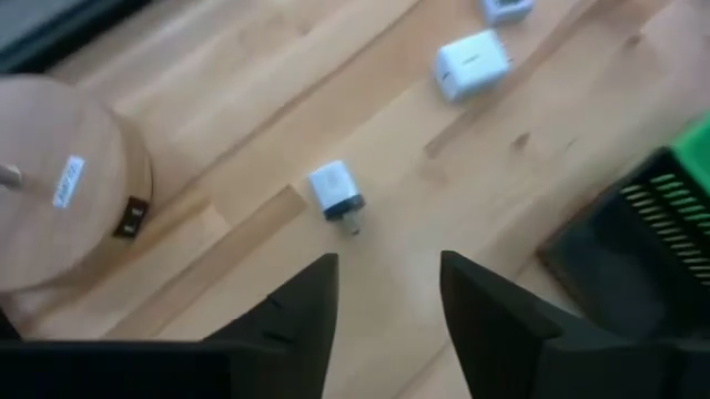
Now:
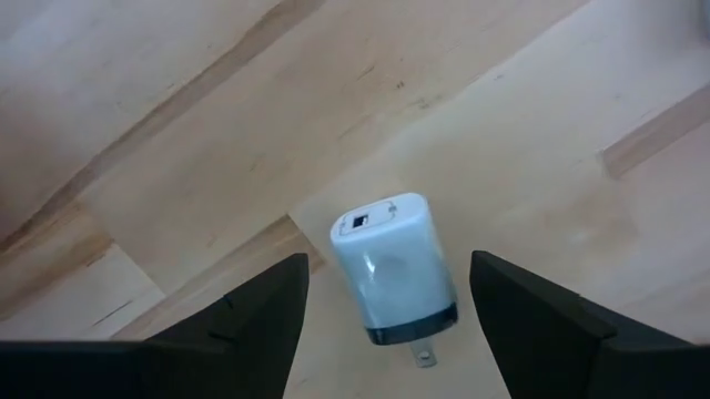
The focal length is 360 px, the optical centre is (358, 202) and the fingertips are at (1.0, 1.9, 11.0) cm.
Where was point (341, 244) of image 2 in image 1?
[310, 175]
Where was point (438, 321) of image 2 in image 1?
[353, 203]
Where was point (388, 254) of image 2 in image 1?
[330, 175]
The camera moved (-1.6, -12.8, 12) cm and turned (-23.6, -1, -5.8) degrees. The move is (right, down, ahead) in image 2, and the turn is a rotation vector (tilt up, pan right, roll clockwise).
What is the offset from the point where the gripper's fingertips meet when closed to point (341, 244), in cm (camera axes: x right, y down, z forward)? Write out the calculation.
In image 1: (310, 175)
Lens distortion: small
With the camera's turn undone = (310, 175) rotated by (23.6, 1, 5.8) degrees = (322, 7)
Disparity in y = 7 − 244 = -237 px
Pixels from centre = 7 − 202 = -195 px
Depth = (focal length × move down − pixels from centre × move ahead) / disparity = (360 × (-12.8) − (-195) × 12) / (-237) = (-4608 − (-2340)) / (-237) = -2268 / (-237) = 9.6 cm
Right of the camera = (x − centre x) × depth / focal length = (341 − 358) × 9.6 / 360 = -0.5 cm
Down from the camera = (y − centre y) × depth / focal length = (244 − 202) × 9.6 / 360 = 1.1 cm
Offset = (right, down, depth) − fingertips = (-0.5, 1.1, 9.6) − (1.0, 1.9, 11.0) = (-1.5, -0.8, -1.4) cm
Between the fingers? maybe
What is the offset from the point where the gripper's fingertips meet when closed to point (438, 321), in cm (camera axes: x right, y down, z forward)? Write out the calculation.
In image 1: (353, 203)
Lens distortion: small
With the camera's turn undone = (353, 203) rotated by (23.6, 1, 5.8) degrees = (367, 46)
Disparity in y = 46 − 321 = -275 px
Pixels from centre = 46 − 202 = -156 px
Depth = (focal length × move down − pixels from centre × move ahead) / disparity = (360 × (-12.8) − (-156) × 12) / (-275) = (-4608 − (-1872)) / (-275) = -2736 / (-275) = 9.9 cm
Right of the camera = (x − centre x) × depth / focal length = (438 − 358) × 9.9 / 360 = 2.2 cm
Down from the camera = (y − centre y) × depth / focal length = (321 − 202) × 9.9 / 360 = 3.3 cm
Offset = (right, down, depth) − fingertips = (2.2, 3.3, 9.9) − (1.0, 1.9, 11.0) = (1.2, 1.4, -1.1) cm
Between the fingers? yes
